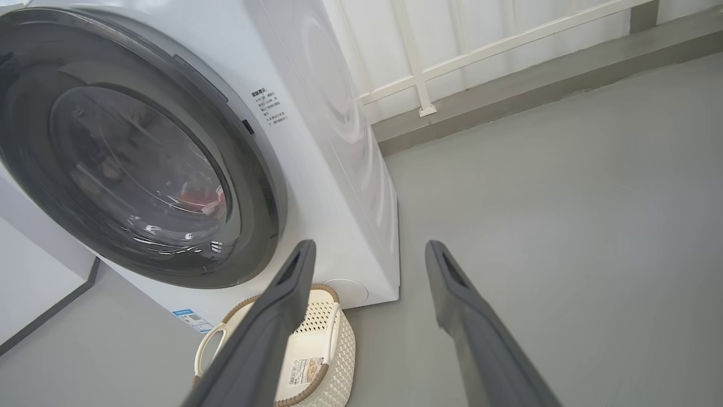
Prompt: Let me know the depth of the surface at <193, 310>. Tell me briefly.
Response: Around 72.0 centimetres.

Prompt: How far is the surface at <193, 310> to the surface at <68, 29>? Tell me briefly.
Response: Roughly 62.7 centimetres in a straight line.

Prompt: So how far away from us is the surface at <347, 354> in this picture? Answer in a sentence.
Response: I'd say 52.8 centimetres.

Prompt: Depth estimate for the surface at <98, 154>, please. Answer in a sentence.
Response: The camera is 48.0 centimetres from the surface at <98, 154>.

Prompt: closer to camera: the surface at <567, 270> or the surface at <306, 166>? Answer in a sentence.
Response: That would be the surface at <306, 166>.

